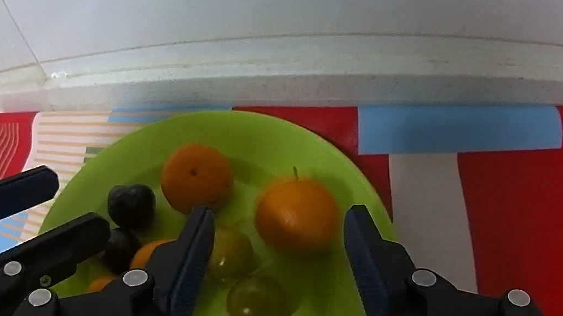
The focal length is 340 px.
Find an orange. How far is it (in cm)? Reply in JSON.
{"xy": [196, 175], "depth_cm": 17.4}
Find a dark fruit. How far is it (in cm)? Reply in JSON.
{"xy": [129, 204], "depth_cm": 17.7}
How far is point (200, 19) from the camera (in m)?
0.206
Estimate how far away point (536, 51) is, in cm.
18.0
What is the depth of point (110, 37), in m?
0.223
